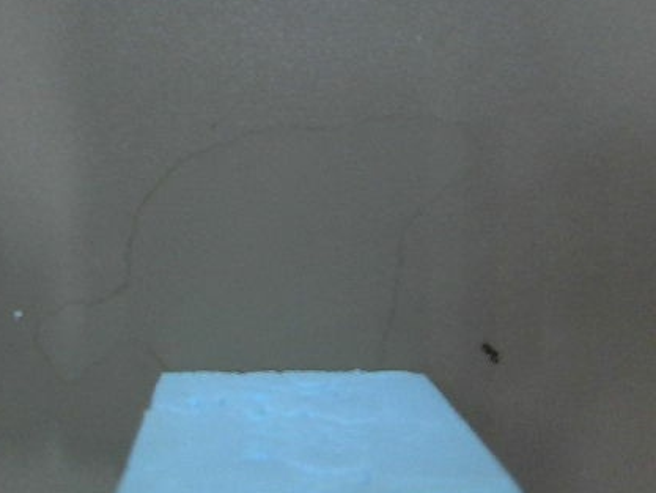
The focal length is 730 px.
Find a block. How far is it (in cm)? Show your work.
Position in the image: (268, 451)
Edges: (132, 451), (488, 451)
Apparent size = 488 - 132 = 356 px
Physical size ≈ 5.5 cm
Distance from the camera = focal length × physical size / apparent size = 730 × 5.5 / 356 = 11.3 cm
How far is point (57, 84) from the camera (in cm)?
16.4
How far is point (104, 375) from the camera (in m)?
0.17
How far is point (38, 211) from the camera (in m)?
0.16
